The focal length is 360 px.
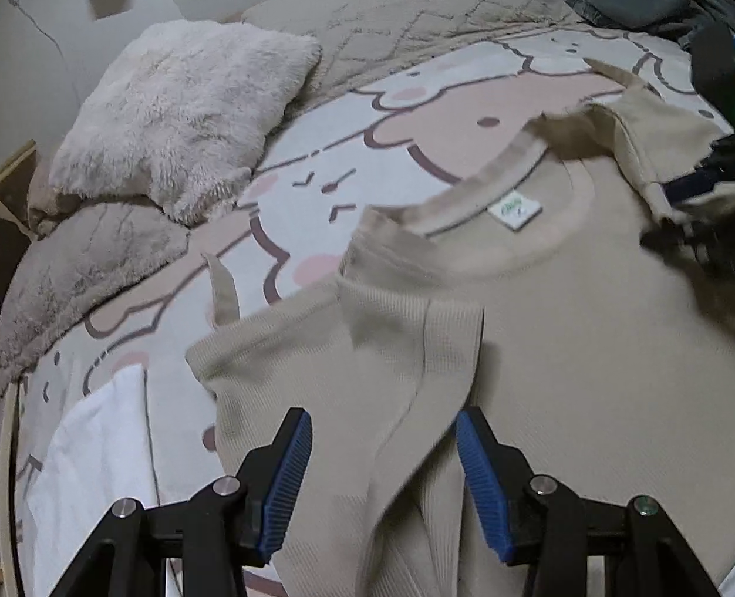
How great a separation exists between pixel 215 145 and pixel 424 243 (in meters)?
0.332

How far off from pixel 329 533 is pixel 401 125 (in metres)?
0.409

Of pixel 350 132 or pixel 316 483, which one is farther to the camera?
pixel 350 132

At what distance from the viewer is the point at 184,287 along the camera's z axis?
35.2cm

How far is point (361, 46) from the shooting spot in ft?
1.684

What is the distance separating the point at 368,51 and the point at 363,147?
11.05 inches

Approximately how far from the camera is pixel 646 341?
160mm

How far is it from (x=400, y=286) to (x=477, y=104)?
0.924 feet

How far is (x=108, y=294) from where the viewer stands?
1.250 ft

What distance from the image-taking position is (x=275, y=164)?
45.0 centimetres

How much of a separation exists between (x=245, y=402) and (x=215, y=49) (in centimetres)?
51.0

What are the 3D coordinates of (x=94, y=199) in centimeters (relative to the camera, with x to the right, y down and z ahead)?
(-40.7, -15.5, 40.8)

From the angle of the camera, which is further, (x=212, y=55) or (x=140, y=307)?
(x=212, y=55)

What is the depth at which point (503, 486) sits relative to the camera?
7.3 centimetres

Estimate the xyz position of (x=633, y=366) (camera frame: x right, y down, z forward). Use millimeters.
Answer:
(146, 35, 156)

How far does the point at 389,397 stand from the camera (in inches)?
7.99

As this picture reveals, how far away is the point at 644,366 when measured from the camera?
0.153 meters

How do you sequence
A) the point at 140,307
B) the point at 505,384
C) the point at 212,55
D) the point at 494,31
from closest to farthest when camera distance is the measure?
the point at 505,384 < the point at 140,307 < the point at 212,55 < the point at 494,31

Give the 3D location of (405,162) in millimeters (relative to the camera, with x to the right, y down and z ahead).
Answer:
(37, -136, 341)

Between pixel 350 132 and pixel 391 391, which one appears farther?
pixel 350 132

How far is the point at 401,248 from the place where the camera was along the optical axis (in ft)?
0.802

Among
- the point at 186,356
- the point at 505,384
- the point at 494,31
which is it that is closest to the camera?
the point at 505,384

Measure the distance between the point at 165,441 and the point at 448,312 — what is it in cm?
23.4
